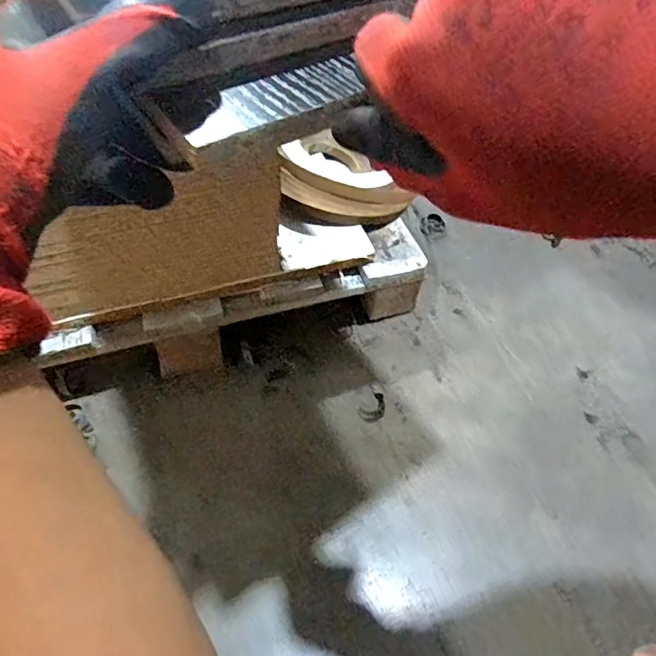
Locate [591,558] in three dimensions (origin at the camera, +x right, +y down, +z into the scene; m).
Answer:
(0.328, 0.283, 0.674)

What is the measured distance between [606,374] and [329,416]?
0.442 meters

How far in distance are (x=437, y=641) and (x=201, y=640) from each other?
1.597 ft

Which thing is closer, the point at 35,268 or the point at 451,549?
the point at 35,268

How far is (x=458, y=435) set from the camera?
768 millimetres

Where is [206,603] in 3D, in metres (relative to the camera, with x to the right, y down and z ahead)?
(-0.142, 0.315, 0.624)

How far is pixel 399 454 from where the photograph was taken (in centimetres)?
74.9

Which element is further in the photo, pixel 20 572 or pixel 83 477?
pixel 83 477

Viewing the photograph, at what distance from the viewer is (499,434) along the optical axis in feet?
2.528

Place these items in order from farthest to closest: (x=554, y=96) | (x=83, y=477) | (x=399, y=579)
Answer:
(x=399, y=579) → (x=83, y=477) → (x=554, y=96)

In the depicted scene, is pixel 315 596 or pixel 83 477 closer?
pixel 83 477

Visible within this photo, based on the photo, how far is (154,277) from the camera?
672mm

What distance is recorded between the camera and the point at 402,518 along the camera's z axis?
704 mm

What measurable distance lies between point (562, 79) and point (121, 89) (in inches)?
5.65

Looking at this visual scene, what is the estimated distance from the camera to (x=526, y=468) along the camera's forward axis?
2.436ft

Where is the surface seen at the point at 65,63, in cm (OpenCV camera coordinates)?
(-8.6, -8.7, 15.6)

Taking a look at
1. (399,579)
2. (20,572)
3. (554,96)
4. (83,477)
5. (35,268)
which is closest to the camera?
(554,96)

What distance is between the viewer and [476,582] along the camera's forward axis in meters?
0.665

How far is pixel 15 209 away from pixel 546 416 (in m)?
0.778

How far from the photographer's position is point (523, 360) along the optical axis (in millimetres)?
837

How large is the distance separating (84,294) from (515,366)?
0.651 metres

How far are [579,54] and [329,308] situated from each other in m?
0.750

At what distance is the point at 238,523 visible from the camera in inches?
27.36
